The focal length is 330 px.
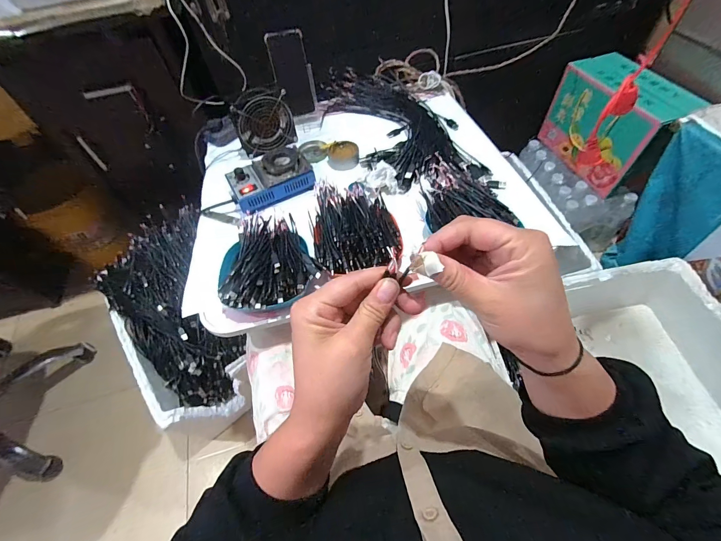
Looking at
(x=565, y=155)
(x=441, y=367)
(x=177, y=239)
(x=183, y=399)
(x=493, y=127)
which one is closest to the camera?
(x=441, y=367)

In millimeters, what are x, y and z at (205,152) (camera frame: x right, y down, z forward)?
(-345, -262, 732)

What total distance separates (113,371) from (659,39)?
1981mm

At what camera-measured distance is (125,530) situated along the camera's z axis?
78.4cm

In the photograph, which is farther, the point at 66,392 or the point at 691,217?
the point at 66,392

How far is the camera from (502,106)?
1.087m

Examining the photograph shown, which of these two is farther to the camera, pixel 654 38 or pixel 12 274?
pixel 12 274

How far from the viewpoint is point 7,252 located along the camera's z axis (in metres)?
1.017

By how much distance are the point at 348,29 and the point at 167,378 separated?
0.934 metres

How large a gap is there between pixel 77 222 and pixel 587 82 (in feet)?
5.260

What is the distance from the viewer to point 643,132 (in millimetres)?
807

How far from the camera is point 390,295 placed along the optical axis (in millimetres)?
240

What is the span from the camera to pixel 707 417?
2.121 feet

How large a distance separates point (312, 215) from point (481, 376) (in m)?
0.365

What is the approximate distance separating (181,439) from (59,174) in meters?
0.861

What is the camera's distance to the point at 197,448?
0.871m

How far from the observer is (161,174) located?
85.7 centimetres

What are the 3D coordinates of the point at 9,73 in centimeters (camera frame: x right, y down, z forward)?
(-67.6, -38.1, 63.4)

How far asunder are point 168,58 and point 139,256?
0.467 meters

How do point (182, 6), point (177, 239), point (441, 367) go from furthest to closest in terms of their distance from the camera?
point (177, 239), point (182, 6), point (441, 367)

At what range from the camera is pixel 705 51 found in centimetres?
77.7

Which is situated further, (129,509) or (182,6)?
(129,509)

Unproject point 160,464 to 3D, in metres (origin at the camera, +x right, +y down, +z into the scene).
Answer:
(-0.509, 0.494, 0.840)
